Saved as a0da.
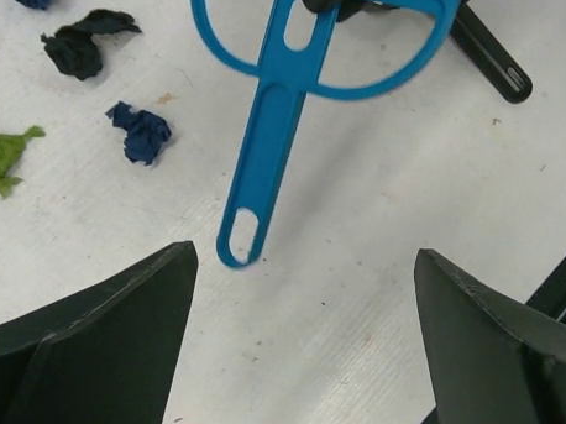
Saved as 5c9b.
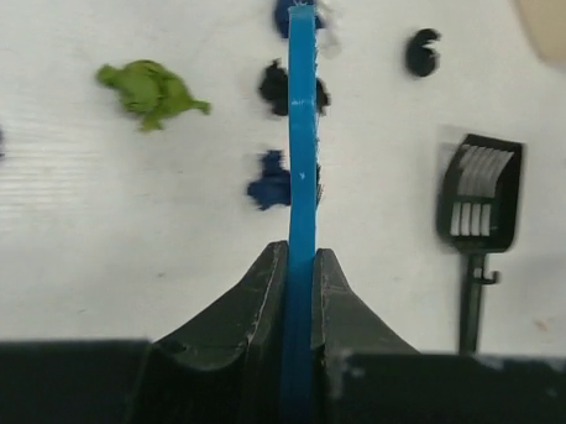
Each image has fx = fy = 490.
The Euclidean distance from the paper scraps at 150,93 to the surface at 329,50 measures 17 centimetres.
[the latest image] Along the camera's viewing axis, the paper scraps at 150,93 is 31 centimetres out.
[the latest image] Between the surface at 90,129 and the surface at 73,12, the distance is 7 centimetres.
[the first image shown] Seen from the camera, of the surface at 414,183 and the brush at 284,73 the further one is the surface at 414,183.
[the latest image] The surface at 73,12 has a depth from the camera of 31 centimetres.
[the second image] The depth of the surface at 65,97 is 31 centimetres.
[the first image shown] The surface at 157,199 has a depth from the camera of 34 centimetres.
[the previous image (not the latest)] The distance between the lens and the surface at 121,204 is 34 centimetres.
